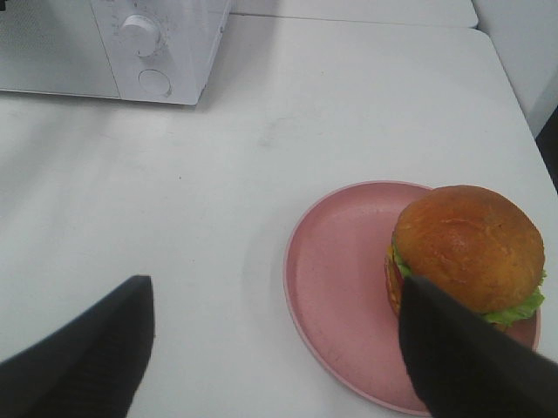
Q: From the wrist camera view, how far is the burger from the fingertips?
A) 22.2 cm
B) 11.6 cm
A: A) 22.2 cm
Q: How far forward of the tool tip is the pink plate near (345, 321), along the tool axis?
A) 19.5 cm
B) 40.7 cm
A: A) 19.5 cm
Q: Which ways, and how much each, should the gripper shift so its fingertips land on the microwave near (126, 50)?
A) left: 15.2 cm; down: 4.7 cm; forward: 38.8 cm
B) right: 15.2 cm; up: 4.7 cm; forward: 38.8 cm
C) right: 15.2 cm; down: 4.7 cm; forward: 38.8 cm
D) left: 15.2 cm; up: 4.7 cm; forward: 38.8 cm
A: D) left: 15.2 cm; up: 4.7 cm; forward: 38.8 cm
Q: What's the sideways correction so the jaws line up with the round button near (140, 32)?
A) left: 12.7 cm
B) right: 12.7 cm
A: A) left: 12.7 cm
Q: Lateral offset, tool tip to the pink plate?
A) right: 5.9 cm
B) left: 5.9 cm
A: A) right: 5.9 cm
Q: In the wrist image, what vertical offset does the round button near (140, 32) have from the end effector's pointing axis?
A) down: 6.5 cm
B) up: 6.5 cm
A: B) up: 6.5 cm
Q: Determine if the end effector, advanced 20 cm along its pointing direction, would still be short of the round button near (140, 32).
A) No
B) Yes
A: B) Yes
